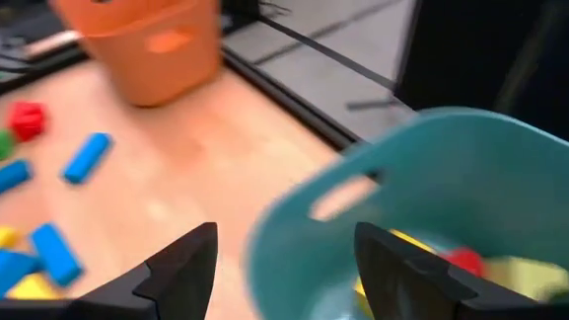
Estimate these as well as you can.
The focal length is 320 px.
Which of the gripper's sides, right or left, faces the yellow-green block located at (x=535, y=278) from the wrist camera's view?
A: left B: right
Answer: B
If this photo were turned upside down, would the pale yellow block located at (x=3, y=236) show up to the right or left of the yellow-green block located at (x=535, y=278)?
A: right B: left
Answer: A
